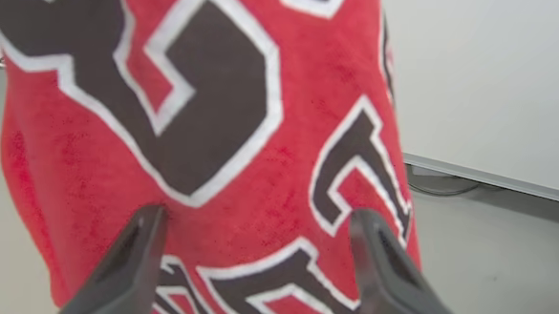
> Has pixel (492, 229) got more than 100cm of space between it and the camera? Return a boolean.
false
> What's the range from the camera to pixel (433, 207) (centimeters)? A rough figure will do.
77cm
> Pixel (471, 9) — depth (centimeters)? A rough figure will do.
59cm
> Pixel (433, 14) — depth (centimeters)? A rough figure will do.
61cm
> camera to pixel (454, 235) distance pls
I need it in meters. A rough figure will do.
0.72m
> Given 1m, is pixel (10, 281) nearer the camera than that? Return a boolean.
true
